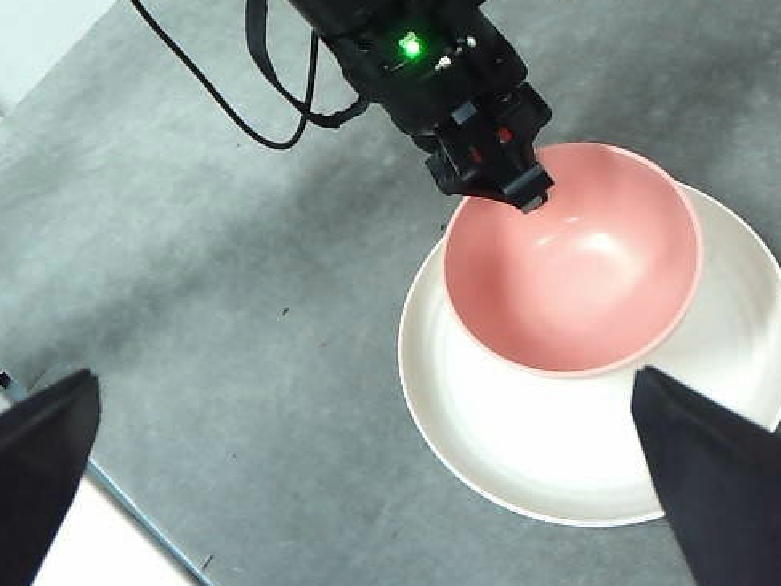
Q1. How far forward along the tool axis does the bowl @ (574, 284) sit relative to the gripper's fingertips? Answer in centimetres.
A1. Roughly 24.5 centimetres

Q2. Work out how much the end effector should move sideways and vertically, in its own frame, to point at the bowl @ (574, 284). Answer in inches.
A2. Right: 4.4 inches, then down: 4.0 inches

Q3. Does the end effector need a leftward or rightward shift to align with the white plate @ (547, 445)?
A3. Right

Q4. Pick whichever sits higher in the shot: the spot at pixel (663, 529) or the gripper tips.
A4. The gripper tips

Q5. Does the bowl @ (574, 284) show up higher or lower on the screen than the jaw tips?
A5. Higher

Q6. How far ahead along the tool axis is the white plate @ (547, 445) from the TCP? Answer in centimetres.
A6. Roughly 20.2 centimetres

